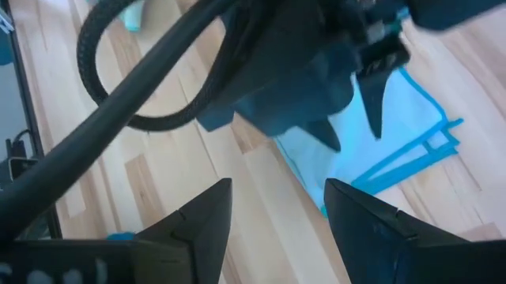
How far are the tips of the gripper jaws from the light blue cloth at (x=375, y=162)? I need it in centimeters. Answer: ~23.8 cm
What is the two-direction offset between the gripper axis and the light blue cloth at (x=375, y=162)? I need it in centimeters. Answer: 13.3 cm right, 7.3 cm down
